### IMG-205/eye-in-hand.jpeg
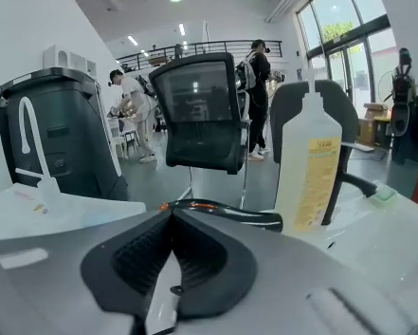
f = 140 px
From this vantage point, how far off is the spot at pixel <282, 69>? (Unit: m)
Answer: 4.74 m
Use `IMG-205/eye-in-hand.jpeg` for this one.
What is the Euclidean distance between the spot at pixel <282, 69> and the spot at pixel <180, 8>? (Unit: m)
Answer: 4.52 m
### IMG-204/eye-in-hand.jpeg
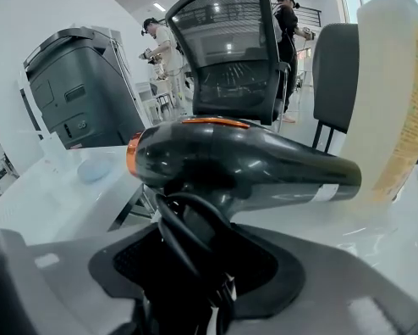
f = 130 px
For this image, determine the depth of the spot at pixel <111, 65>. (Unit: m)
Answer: 0.44 m
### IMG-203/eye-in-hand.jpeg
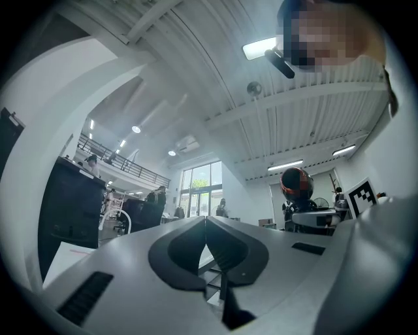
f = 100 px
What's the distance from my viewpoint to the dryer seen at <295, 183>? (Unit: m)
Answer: 0.17 m
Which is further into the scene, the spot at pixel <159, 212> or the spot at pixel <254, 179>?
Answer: the spot at pixel <254, 179>
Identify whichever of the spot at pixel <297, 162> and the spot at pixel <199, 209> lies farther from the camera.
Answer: the spot at pixel <199, 209>
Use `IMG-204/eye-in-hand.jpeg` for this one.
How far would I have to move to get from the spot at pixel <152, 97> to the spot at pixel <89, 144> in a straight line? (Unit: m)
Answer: 2.00 m
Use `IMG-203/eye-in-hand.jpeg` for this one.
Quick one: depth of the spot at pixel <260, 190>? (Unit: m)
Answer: 4.23 m
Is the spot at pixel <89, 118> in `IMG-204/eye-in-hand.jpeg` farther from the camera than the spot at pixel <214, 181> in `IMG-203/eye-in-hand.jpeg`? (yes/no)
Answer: no
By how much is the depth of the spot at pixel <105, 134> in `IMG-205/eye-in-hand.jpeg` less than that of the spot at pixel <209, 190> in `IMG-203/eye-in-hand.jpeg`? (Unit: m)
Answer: 5.07 m
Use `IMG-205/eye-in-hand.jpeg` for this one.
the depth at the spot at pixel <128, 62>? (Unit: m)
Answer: 4.15 m
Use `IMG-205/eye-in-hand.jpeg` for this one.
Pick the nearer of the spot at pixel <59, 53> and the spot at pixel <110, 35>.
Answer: the spot at pixel <59, 53>
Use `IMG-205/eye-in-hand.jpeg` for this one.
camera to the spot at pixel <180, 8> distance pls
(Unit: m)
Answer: 3.03 m
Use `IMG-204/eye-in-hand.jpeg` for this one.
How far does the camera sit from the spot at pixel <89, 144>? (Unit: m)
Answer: 0.51 m
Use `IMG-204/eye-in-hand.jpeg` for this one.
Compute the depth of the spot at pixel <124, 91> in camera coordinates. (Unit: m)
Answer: 0.58 m
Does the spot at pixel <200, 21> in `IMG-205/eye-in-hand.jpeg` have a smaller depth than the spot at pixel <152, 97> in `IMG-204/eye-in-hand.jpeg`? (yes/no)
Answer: no
